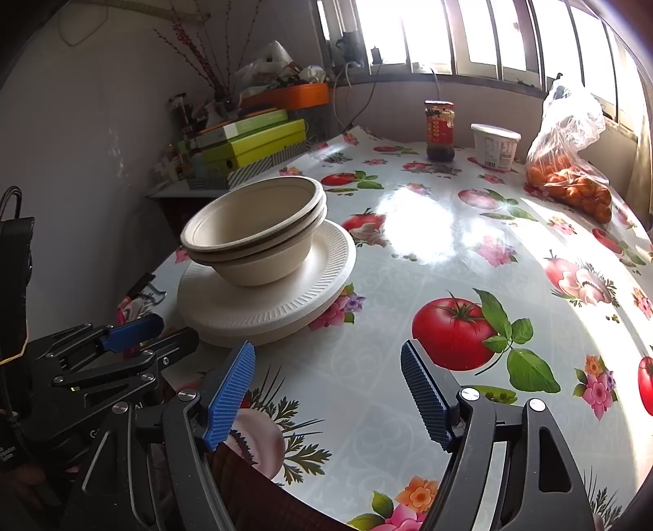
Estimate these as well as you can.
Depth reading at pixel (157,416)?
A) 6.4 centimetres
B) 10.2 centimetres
A)
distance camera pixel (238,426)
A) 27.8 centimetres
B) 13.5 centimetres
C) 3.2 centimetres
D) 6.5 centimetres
B)
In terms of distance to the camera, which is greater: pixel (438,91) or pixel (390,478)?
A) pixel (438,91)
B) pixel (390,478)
A)
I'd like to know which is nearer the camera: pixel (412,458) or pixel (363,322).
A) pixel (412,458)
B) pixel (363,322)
A)
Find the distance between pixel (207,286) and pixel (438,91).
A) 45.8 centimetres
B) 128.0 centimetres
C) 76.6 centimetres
C)
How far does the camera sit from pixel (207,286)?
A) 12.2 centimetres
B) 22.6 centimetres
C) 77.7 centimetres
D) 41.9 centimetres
B)
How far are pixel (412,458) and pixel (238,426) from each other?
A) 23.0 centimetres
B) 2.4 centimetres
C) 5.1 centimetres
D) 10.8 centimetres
D)
